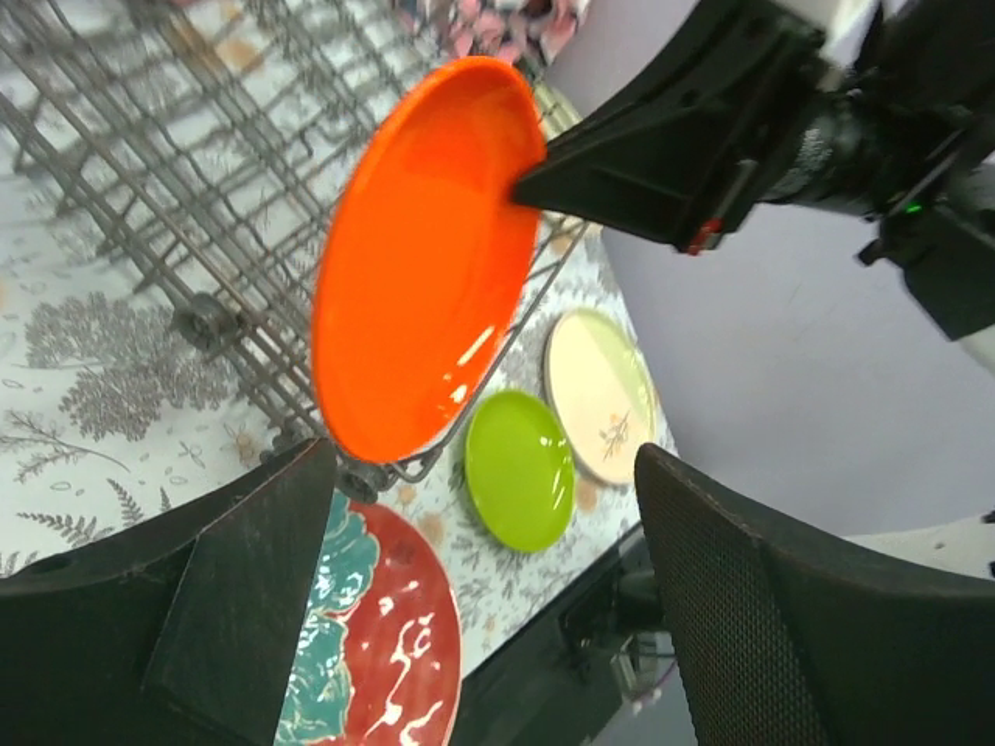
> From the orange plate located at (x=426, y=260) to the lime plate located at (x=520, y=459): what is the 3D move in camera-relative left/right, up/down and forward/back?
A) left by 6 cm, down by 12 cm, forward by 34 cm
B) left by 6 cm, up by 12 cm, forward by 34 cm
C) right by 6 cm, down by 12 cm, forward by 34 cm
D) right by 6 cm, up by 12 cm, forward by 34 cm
C
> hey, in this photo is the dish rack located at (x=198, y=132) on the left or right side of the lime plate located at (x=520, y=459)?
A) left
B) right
A
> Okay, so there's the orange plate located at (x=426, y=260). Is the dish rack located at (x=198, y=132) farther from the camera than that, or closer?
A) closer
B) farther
B
